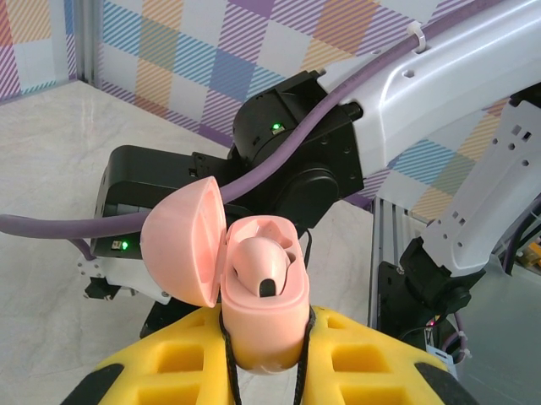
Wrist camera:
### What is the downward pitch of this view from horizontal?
37 degrees

